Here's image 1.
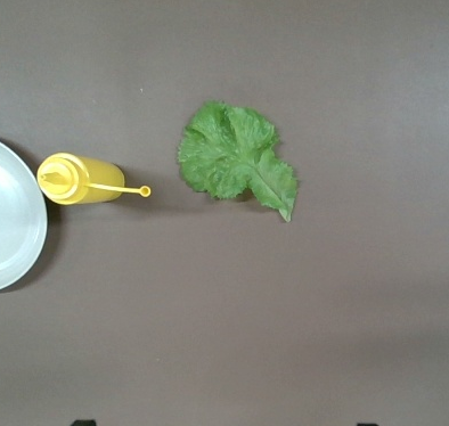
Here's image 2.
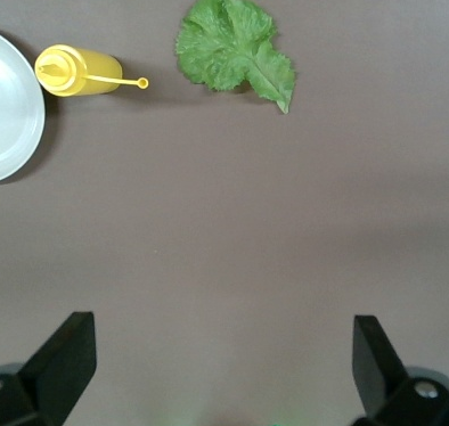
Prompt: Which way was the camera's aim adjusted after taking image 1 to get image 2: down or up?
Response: down

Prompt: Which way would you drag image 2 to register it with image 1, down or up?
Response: down

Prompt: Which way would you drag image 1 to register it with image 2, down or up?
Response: up

